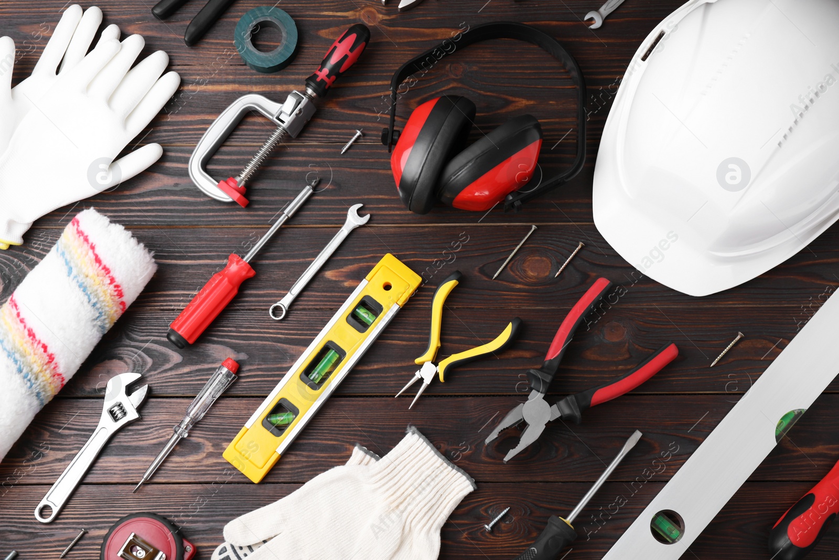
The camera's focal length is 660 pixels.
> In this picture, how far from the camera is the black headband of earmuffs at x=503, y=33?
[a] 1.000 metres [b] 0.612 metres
[b]
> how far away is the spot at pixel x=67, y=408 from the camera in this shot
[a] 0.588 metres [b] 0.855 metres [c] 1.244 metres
[a]
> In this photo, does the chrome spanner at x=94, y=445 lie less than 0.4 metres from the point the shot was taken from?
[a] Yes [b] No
[b]
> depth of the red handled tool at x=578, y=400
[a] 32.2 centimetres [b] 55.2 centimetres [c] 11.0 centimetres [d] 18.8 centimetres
[b]
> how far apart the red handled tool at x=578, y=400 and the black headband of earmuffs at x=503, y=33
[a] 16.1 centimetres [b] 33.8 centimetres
[b]
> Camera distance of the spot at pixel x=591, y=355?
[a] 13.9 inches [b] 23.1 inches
[b]
